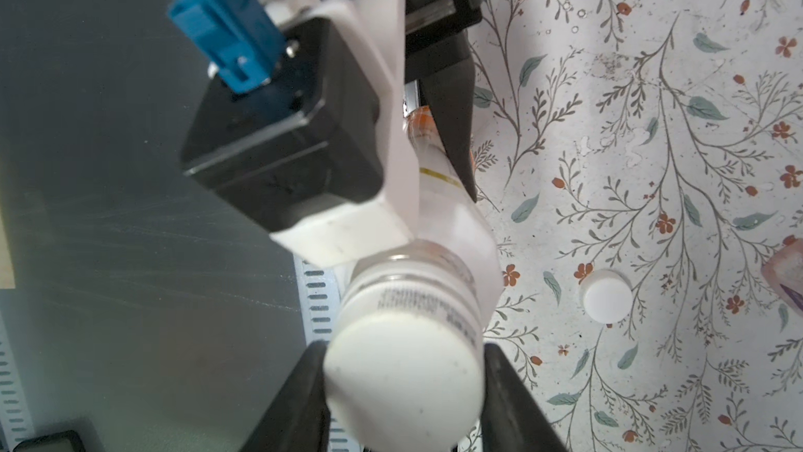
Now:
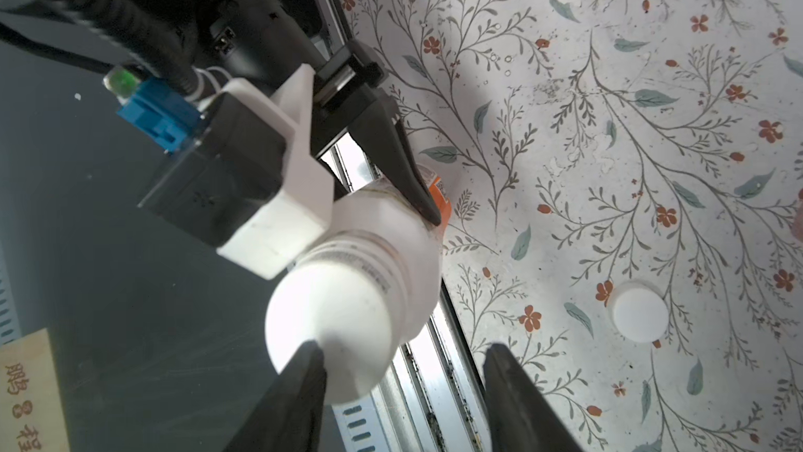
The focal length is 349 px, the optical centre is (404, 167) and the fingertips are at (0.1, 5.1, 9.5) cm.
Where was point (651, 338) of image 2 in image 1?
[607, 321]
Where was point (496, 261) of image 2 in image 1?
[495, 217]
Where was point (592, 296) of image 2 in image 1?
[571, 272]
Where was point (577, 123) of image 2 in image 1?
[623, 110]
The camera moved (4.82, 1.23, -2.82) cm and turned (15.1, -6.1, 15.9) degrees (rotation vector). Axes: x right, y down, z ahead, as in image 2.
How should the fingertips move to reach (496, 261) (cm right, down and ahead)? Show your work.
In image 1: (495, 217)
Lens distortion: small
With the camera's turn undone = (495, 217) rotated by (-15.1, 6.1, -15.9) degrees = (568, 283)
Shift in x = 568 − 496 = 72 px
Pixels from centre = 568 − 404 = 164 px
Depth = (focal length × move right − pixels from centre × move ahead) ÷ shift = (349 × 4.82 − 164 × (-2.82)) ÷ 72 = (1682.18 − (-462.48)) ÷ 72 = 2144.66 ÷ 72 = 29.8 cm
Right of the camera ≈ 7.9 cm
Down from the camera ≈ 7.5 cm
From the fingertips = (right, down, depth) − fingertips = (7.9, 7.5, 29.8) − (0.1, 5.1, 9.5) = (7.8, 2.4, 20.3) cm
If I closed now, would that point be between the fingertips? no
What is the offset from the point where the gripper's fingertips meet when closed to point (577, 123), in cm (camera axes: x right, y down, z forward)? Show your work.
In image 1: (623, 110)
Lens distortion: small
With the camera's turn undone = (623, 110) rotated by (-15.1, 6.1, -15.9) degrees = (657, 135)
Shift in x = 657 − 577 = 80 px
Pixels from centre = 657 − 404 = 253 px
Depth = (focal length × move right − pixels from centre × move ahead) ÷ shift = (349 × 4.82 − 253 × (-2.82)) ÷ 80 = (1682.18 − (-713.46)) ÷ 80 = 2395.64 ÷ 80 = 29.9 cm
Right of the camera ≈ 14.9 cm
Down from the camera ≈ -3.5 cm
From the fingertips = (right, down, depth) − fingertips = (14.9, -3.5, 29.9) − (0.1, 5.1, 9.5) = (14.8, -8.6, 20.4) cm
If I closed now, would that point be between the fingertips? no
